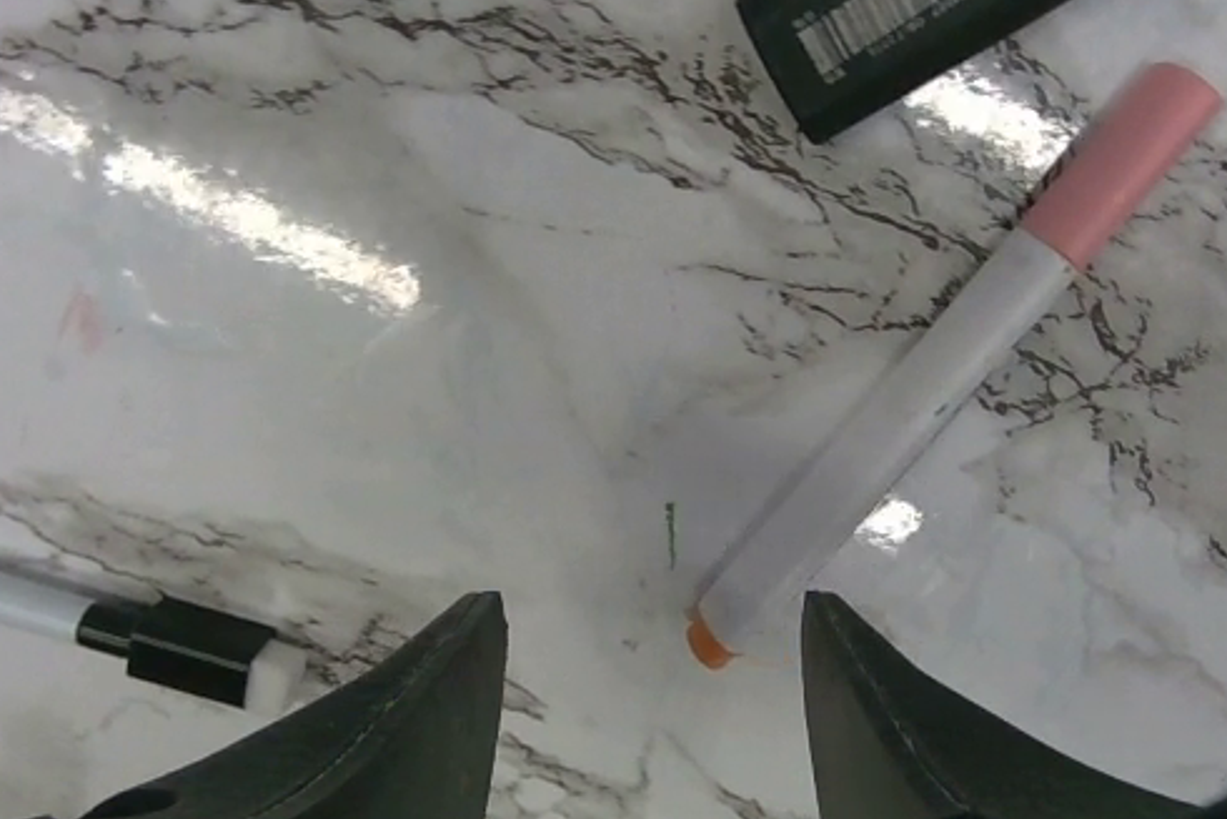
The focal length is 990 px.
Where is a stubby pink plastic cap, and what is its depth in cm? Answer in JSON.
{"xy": [1160, 116], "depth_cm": 14.3}
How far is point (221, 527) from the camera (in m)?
0.18
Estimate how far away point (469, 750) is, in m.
0.12
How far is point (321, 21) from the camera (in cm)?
14.9
